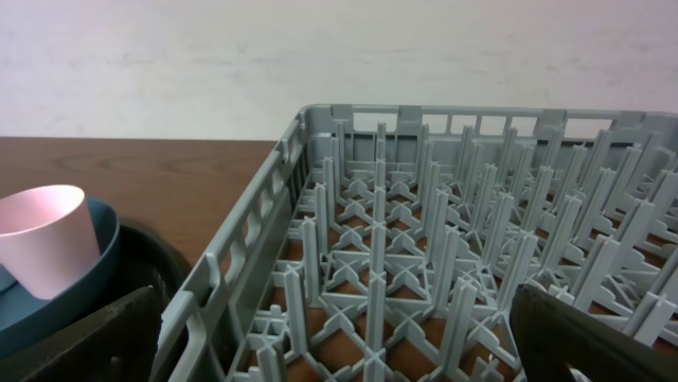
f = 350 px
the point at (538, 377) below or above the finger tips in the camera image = below
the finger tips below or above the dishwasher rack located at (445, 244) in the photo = below
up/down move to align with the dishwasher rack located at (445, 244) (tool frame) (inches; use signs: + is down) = 3
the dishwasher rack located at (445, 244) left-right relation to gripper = right
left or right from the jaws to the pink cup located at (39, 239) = left
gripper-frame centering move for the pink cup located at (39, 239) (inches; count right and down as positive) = (-9, 3)
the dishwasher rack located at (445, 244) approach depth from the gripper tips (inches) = 6
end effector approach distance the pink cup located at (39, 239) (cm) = 14
